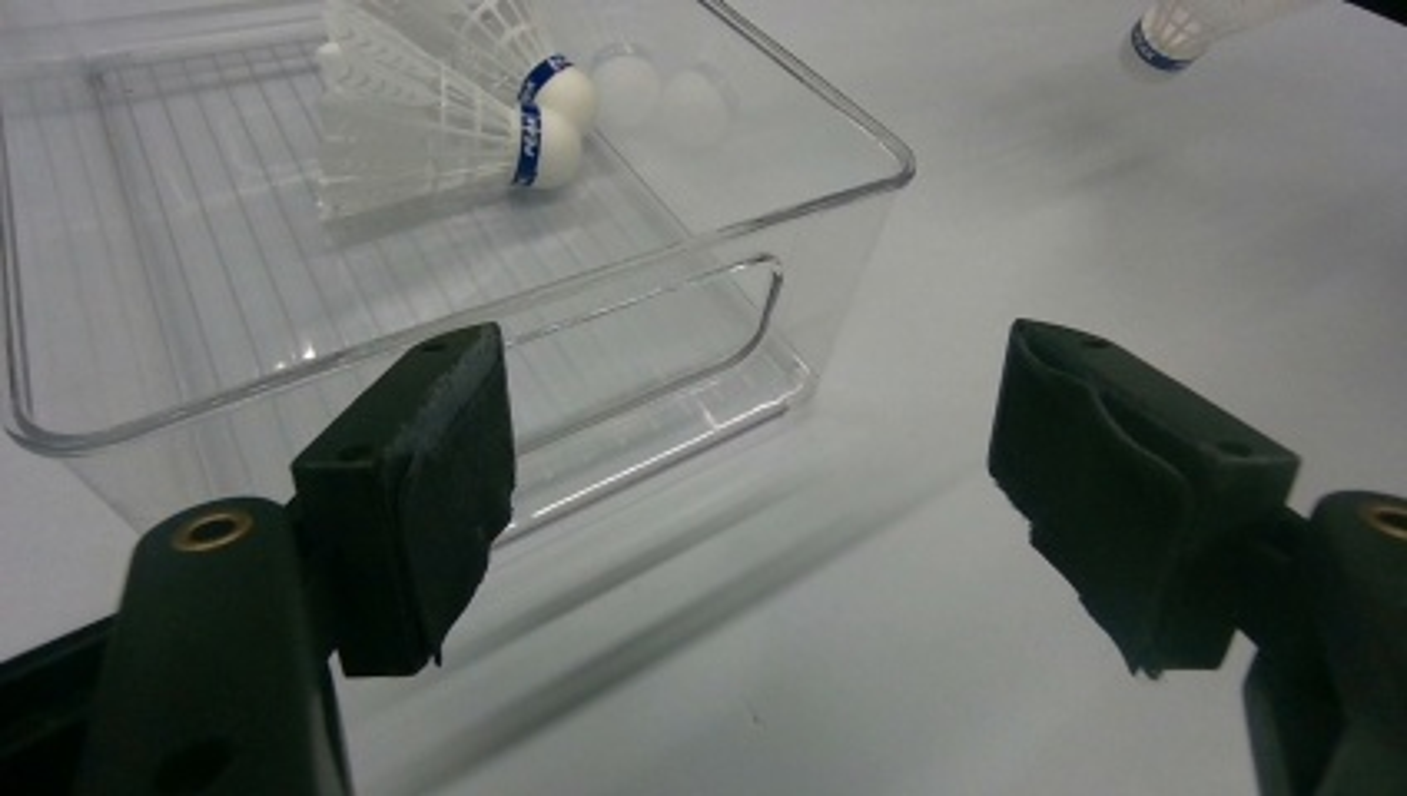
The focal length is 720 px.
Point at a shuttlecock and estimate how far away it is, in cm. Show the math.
Pixel: (426, 137)
Opposite edges: (323, 112), (555, 112)
Size in the image = 555 - 323 = 232 px
Actual size: about 7.0 cm
Distance from the camera = focal length * actual size / size in the image = 720 * 7.0 / 232 = 21.7 cm
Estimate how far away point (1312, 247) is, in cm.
29.3
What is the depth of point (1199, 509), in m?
0.072
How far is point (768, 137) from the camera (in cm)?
19.1
